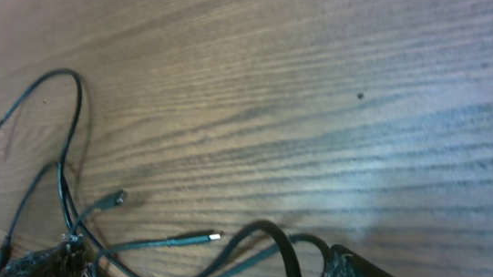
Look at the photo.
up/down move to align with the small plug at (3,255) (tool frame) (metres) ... down: 0.170
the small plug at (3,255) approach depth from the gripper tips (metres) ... 0.173
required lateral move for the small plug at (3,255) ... left
